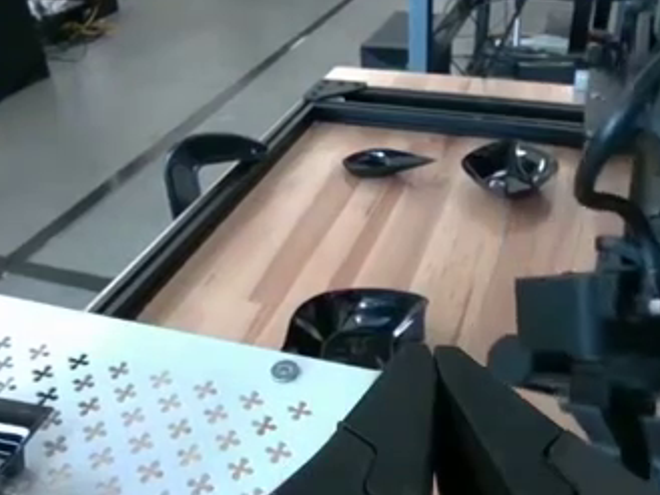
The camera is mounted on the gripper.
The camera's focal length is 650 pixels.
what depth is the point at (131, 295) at Somewhere near 50 cm.
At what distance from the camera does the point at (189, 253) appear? It's roughly 56 cm from the lens.
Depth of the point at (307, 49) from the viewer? The camera is 390 cm from the point at (307, 49).
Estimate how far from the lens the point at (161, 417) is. About 20 cm.
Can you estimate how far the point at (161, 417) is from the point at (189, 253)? Just about 37 cm.
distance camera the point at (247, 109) Depth: 321 cm.
